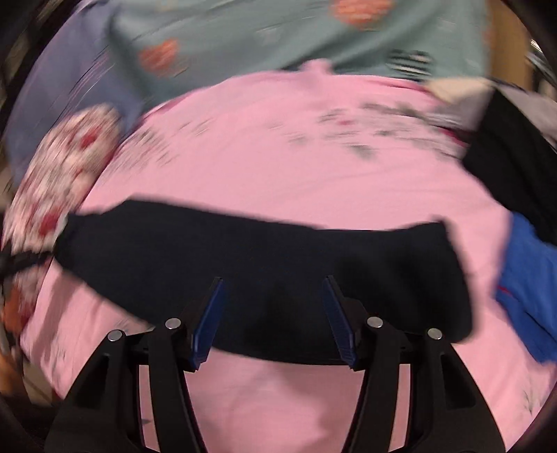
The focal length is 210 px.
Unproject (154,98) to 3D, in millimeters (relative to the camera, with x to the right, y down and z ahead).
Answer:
(-437, -461, 582)

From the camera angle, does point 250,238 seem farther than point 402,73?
No

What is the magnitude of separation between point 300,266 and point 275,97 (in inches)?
16.29

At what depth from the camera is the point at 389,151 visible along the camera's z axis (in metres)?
0.289

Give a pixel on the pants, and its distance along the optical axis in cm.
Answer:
[279, 265], 20.1 cm

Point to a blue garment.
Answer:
(529, 289)

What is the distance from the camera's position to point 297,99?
0.404m

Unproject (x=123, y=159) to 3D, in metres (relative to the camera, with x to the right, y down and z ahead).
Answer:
(-0.421, -0.186, 0.466)

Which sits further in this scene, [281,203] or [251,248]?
[281,203]

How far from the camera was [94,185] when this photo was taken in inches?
17.42

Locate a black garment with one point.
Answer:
[515,157]

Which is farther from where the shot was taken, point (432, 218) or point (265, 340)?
point (432, 218)

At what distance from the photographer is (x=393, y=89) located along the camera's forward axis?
389mm

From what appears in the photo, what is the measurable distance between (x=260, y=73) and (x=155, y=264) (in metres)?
0.542

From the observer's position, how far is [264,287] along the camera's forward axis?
18.9 cm

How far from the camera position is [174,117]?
0.497 m

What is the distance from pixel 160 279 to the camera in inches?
8.75

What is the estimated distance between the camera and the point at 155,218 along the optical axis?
0.946 feet

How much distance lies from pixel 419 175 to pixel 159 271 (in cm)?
37.0

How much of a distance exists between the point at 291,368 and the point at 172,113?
2.184 feet
